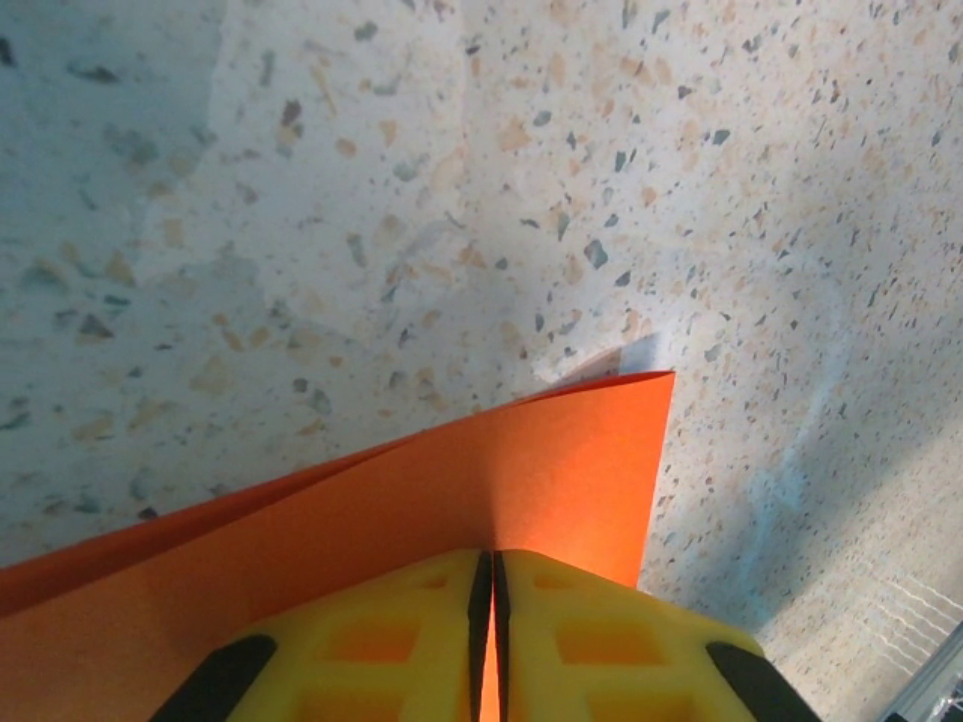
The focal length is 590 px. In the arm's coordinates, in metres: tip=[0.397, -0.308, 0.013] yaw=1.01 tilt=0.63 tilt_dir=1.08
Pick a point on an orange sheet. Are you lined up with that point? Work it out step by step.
Orange sheet: pixel (115, 615)
Going straight down, the gripper lands at: (484, 570)
Error right in the picture ≈ -0.048 m
Error up in the picture ≈ 0.022 m (as if seen from straight overhead; perspective puts the point's pixel below the landing spot)
Picture right, in the arm's axes = (cos(yaw), sin(yaw)) = (cos(1.01), sin(1.01)) = (0.532, 0.847)
Picture up, in the arm's axes = (-sin(yaw), cos(yaw)) = (-0.847, 0.532)
Move = error right * picture right + error up * picture up = -0.048 * (0.532, 0.847) + 0.022 * (-0.847, 0.532) = (-0.044, -0.029) m
New position = tip + move = (0.397, -0.308) + (-0.044, -0.029) = (0.353, -0.337) m
Length of the move = sqrt((-0.044)^2 + (-0.029)^2) = 0.053 m
Lined up (within 0.02 m)? 0.053 >= 0.02, so no
